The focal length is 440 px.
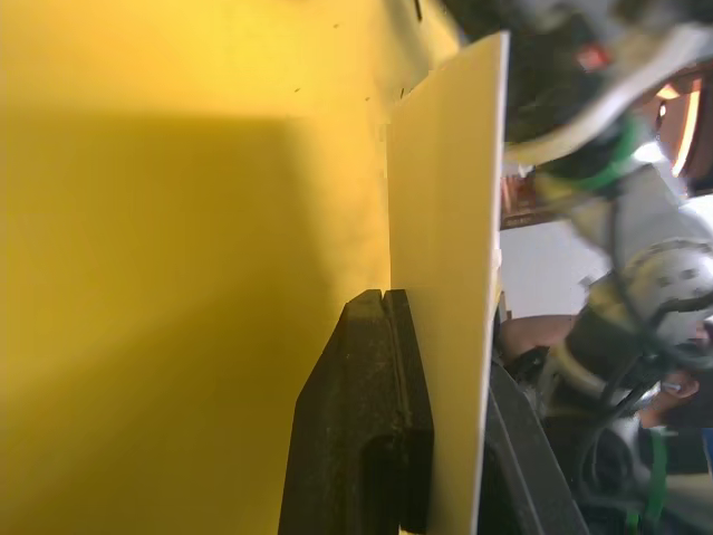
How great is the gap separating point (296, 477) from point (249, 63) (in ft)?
0.318

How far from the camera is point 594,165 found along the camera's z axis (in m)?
0.224

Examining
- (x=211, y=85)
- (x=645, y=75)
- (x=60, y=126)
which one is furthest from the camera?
(x=645, y=75)

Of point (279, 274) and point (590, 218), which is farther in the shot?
point (590, 218)

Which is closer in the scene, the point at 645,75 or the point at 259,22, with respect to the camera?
the point at 259,22

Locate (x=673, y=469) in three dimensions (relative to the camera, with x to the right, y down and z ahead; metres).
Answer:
(0.194, 0.124, 0.264)

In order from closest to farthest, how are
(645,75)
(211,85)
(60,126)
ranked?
(60,126)
(211,85)
(645,75)

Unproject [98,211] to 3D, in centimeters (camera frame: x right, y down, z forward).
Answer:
(-4.2, -0.9, 7.1)

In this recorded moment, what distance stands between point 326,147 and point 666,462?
28.5 cm

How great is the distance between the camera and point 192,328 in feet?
0.271

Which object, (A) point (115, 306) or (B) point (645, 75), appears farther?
(B) point (645, 75)

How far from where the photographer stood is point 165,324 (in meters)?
0.078

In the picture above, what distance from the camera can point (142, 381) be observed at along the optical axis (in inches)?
2.89

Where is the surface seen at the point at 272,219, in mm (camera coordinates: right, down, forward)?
(-21, -12, 109)

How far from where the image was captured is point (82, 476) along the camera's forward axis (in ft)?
0.209

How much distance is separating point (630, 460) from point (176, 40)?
31.8 centimetres

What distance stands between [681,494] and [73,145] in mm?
346

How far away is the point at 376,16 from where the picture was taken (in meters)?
0.204

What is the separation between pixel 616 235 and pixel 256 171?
0.213 m

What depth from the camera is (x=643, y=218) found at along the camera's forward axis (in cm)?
22.9

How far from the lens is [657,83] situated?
191 mm

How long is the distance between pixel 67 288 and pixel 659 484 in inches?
13.02

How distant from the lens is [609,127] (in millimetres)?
208
